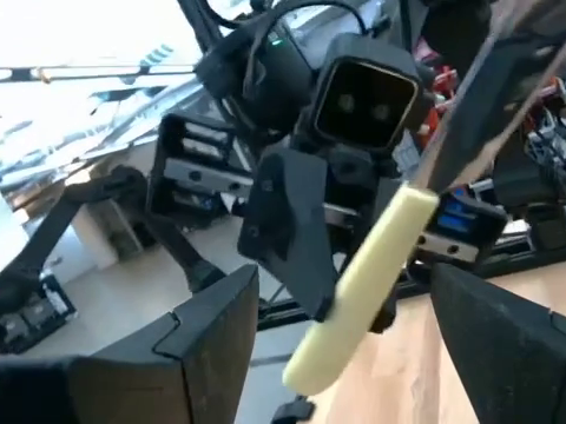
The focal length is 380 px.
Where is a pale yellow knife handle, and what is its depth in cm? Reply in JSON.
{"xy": [322, 355], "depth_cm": 13.5}
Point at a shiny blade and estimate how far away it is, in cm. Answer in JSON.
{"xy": [537, 28], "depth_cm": 8.3}
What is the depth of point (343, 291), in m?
0.123
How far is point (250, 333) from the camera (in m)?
0.095
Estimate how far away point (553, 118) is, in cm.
188.6
